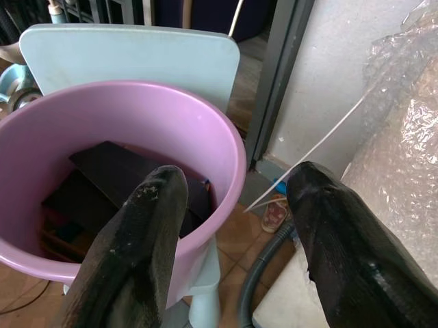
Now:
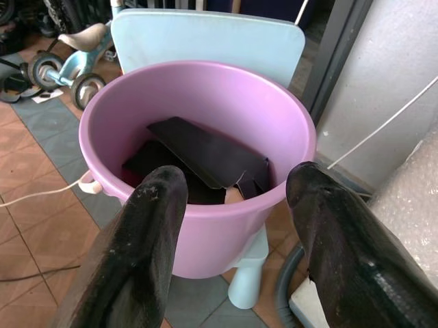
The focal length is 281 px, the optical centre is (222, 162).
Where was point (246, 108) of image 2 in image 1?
[181, 129]
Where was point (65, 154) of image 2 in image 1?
hidden
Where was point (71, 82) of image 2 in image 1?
[8, 98]
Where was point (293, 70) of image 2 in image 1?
[231, 83]
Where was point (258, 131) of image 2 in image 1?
[196, 152]
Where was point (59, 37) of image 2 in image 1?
out of view
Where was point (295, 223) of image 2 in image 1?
on the gripper
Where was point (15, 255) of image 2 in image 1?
out of view
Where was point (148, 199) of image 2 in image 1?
on the gripper
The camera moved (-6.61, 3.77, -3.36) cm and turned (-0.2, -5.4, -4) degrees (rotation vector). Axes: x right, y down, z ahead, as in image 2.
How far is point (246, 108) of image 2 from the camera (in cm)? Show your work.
In image 1: (181, 129)
Lens distortion: small
Corrected for the turn = (181, 129) rotated by (0.2, 5.4, 4) degrees = (210, 126)
Parallax in x = 210 - 246 = -36 px
Pixels from centre = 210 - 222 = -12 px
Depth = (focal length * move right - pixels from centre * move ahead) / parallax = (281 * (-6.61) - (-12) * (-3.36)) / (-36) = (-1857.41 - 40.32) / (-36) = -1897.73 / (-36) = 52.7 cm
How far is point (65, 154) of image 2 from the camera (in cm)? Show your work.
In image 1: hidden, so can't triangulate
Estimated depth ≈ 107.6 cm
